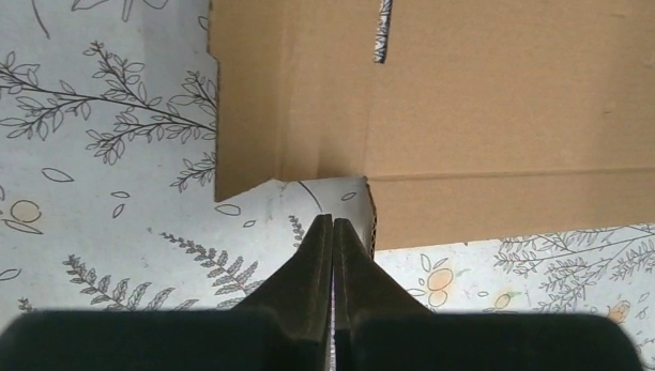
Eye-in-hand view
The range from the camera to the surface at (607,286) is 25 centimetres.
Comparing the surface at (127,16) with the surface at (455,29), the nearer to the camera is the surface at (127,16).
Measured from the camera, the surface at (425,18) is 15 centimetres away.
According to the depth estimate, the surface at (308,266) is 10 centimetres from the camera.
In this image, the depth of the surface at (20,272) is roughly 14 centimetres.
